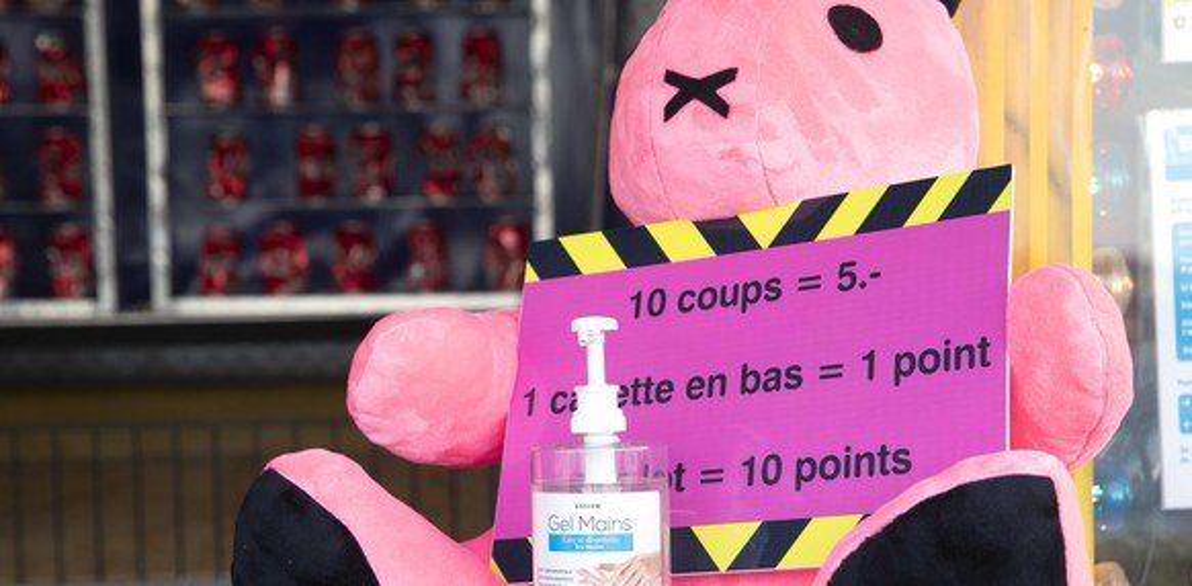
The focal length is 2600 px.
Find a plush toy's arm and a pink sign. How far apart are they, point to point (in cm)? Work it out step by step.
Plush toy's arm: pixel (1066, 365), depth ~ 148.5 cm
Pink sign: pixel (781, 357), depth ~ 155.3 cm
Gap across the image ~ 15.8 cm
Depth gap = 155.3 - 148.5 = 6.8 cm
Distance = sqrt(gap across the image**2 + depth gap**2) = sqrt(15.8**2 + 6.8**2) = 17.2 cm
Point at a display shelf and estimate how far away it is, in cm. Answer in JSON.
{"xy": [341, 111], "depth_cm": 479.1}
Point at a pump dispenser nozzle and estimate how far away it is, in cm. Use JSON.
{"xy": [597, 388], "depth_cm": 149.1}
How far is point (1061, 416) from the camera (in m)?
1.504
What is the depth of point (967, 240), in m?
1.498
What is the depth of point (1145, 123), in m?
1.915
